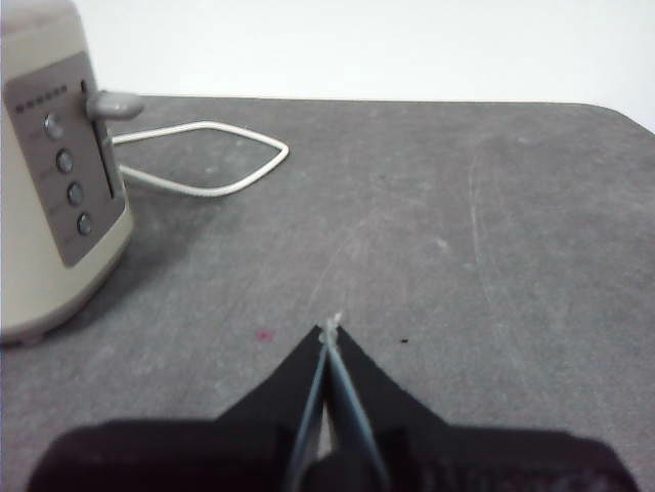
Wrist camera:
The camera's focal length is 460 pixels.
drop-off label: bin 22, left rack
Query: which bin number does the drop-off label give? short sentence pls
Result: The label gives bin 22.
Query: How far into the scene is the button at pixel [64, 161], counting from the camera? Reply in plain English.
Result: The range from the camera to the button at pixel [64, 161] is 10.2 inches.
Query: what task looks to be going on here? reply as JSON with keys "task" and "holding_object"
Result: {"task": "unclear, possibly about to work with the appliance on the left", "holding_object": false}
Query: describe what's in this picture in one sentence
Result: A gripper points out over a scuffed grey surface, with a cream appliance that looks like a toaster at the left edge, its pale cord looped behind it, and a white background.
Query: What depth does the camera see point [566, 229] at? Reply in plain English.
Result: The distance from the camera to point [566, 229] is 16.0 inches.
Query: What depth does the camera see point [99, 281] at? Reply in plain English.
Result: The range from the camera to point [99, 281] is 12.0 inches.
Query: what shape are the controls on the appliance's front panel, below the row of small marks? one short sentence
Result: They're round.
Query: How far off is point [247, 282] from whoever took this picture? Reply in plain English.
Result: The estimated depth of point [247, 282] from the camera is 13.2 inches.
